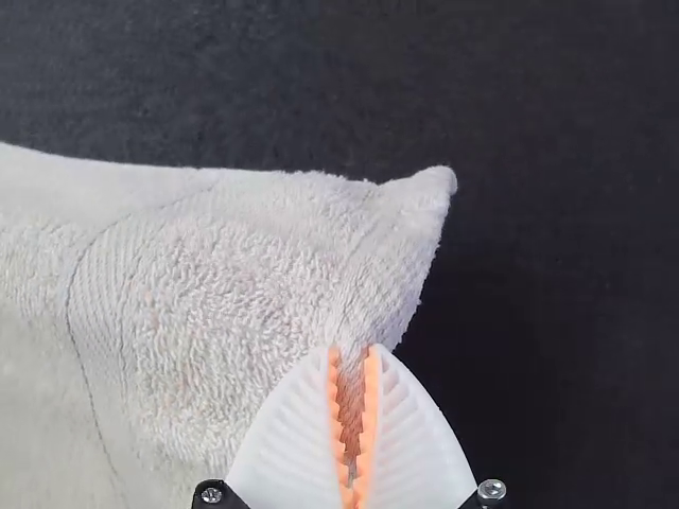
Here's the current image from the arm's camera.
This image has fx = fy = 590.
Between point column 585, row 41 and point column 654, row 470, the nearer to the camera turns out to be point column 654, row 470.
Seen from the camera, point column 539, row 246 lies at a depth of 20.0 centimetres.
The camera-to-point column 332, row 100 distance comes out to 22.7 centimetres.
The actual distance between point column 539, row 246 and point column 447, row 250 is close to 3.4 centimetres.
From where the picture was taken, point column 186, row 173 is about 22.0 centimetres away.
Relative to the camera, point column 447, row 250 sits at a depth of 20.5 centimetres.
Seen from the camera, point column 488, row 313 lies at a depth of 19.8 centimetres.
